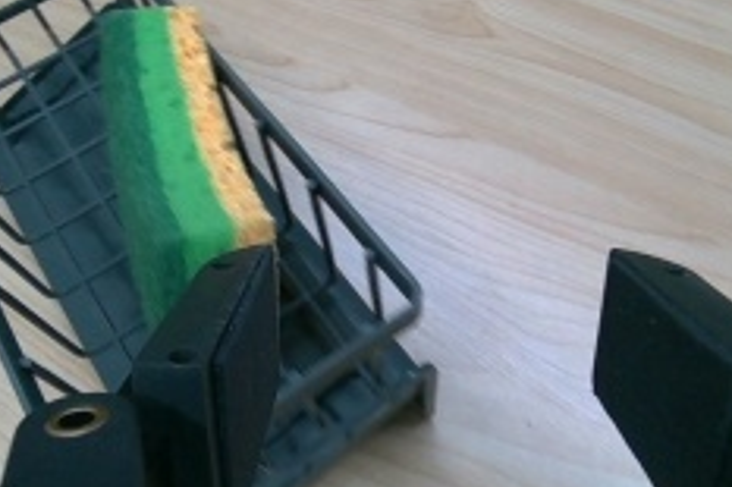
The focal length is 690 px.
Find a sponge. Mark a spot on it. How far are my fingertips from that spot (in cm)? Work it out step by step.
Where the fingertips would meet: pixel (436, 316), depth: about 11.2 cm
Sponge: pixel (196, 215), depth: about 15.5 cm
Ahead = object depth - fingertip depth = 15.5 - 11.2 = 4.3 cm
Right of the fingertips: about -5.1 cm
Down from the fingertips: about -2.0 cm
Straight-line distance = sqrt(ahead^2 + right^2 + down^2) = sqrt(4.3^2 + (-5.1)^2 + (-2.0)^2) = 7.0 cm
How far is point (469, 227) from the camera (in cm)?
28.9
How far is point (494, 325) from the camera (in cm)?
26.7
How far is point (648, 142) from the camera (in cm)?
30.2
